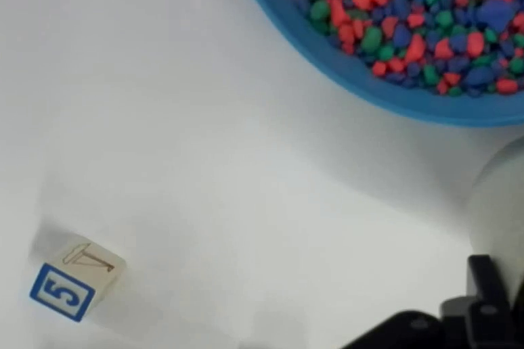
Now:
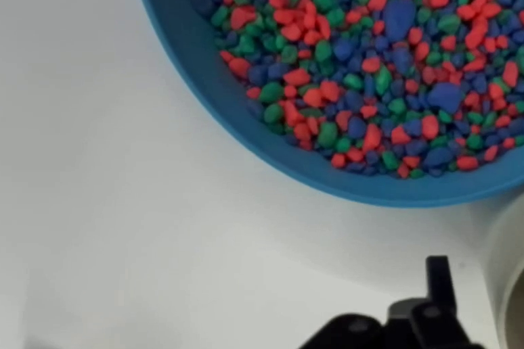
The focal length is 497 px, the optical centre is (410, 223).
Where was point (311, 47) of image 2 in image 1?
out of view
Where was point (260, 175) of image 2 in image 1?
[288, 79]
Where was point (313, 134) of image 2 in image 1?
[357, 38]
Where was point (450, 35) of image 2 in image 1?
out of view
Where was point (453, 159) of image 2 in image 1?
[494, 80]
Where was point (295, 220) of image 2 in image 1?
[319, 130]
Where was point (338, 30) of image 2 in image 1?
out of view
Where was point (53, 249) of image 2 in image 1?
[73, 133]
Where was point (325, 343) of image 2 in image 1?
on the gripper
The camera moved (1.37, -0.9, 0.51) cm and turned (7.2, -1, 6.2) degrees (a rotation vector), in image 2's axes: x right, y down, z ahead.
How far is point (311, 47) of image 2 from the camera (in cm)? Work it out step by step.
In image 1: out of view, so can't triangulate
Depth ~ 18.3 cm
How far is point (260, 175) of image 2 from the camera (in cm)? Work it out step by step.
In image 1: (288, 79)
Lens distortion: small
Corrected for the turn = (288, 79) rotated by (-7.2, 1, -6.2) degrees = (289, 158)
Parallax in x = 289 - 260 = 29 px
Pixels from centre = 289 - 410 = -121 px
Depth = (focal length * move right - pixels from centre * move ahead) / parallax = (497 * 1.37 - (-121) * 0.51) / 29 = (680.89 - (-61.71)) / 29 = 742.6 / 29 = 25.6 cm
